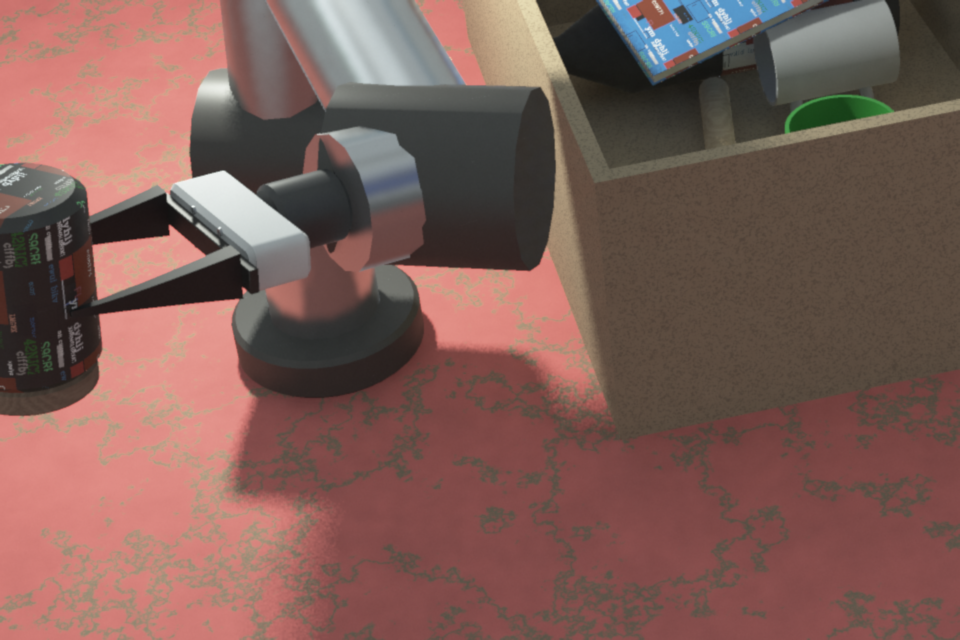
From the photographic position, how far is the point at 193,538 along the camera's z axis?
1685mm

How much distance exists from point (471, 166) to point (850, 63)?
0.651 metres

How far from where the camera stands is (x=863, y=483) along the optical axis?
1.652 meters

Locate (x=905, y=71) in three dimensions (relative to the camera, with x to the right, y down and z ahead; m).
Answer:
(0.363, -0.212, 2.063)

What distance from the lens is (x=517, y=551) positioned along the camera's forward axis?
163.6 cm

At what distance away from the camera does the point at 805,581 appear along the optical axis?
5.189 ft

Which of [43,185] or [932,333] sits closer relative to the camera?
[43,185]

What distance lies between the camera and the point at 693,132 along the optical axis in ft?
6.639

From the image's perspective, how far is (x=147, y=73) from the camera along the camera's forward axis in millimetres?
2212

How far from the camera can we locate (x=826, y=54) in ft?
6.402

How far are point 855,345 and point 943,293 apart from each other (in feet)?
0.234

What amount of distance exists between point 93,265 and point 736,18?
0.777 m

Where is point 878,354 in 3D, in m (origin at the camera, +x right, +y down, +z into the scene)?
(0.283, 0.024, 1.717)

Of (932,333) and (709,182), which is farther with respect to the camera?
(932,333)

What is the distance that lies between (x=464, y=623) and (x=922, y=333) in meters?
0.396

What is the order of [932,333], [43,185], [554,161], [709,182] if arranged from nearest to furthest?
[43,185] < [554,161] < [709,182] < [932,333]

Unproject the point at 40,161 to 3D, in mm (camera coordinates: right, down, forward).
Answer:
(-384, -138, 2110)

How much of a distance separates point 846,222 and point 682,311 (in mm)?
127

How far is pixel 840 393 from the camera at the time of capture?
1731 millimetres

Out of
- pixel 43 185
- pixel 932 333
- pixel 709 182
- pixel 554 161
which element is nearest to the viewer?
pixel 43 185

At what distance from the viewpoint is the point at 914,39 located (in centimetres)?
210.3

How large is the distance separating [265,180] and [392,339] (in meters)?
0.168
